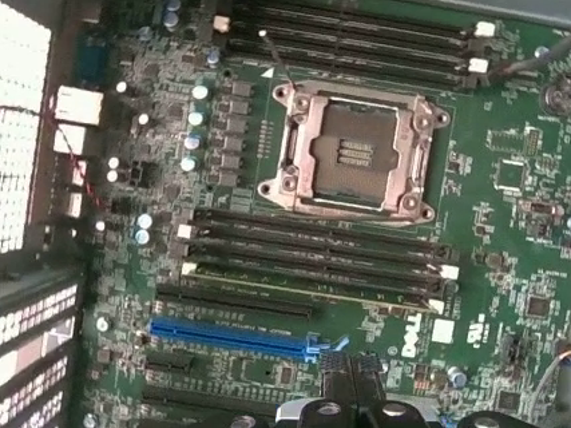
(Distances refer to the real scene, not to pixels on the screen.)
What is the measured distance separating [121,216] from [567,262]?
26.3 centimetres

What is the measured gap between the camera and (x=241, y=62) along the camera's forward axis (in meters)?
0.302

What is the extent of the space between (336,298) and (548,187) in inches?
5.55

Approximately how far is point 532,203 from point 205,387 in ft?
0.714

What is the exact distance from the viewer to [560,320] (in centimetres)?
30.4

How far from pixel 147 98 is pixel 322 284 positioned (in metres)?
0.148

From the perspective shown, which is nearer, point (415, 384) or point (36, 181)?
point (36, 181)

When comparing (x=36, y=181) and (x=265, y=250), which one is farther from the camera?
(x=265, y=250)

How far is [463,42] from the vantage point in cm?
29.2

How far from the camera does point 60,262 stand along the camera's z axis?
11.90 inches

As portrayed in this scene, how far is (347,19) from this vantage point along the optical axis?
29.6 cm

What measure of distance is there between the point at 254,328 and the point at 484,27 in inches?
8.41

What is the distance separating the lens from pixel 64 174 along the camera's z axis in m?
0.295

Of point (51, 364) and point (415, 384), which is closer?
point (51, 364)

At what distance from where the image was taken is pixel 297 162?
0.299 meters

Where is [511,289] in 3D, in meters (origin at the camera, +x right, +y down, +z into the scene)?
(0.133, 0.045, 0.304)

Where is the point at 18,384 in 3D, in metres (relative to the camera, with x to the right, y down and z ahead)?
(-0.124, 0.079, 0.255)

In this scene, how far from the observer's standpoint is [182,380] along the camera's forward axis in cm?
31.7

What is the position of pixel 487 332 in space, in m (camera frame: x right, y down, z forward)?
(0.120, 0.070, 0.307)

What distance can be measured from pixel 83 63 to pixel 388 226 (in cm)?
19.6

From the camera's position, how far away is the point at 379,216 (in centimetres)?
30.1
